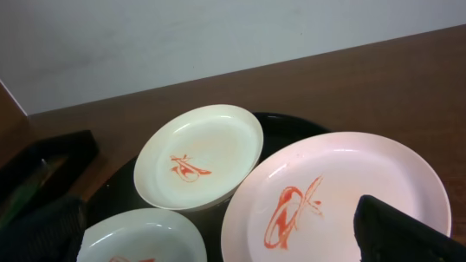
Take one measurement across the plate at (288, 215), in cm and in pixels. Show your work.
True size ≈ 18.2 cm
Edge pixels: (233, 196), (446, 196)
Size in the image = 446 - 233 = 213 px
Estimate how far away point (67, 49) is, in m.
0.776
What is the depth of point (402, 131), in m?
0.330
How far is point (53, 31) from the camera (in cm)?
75.5
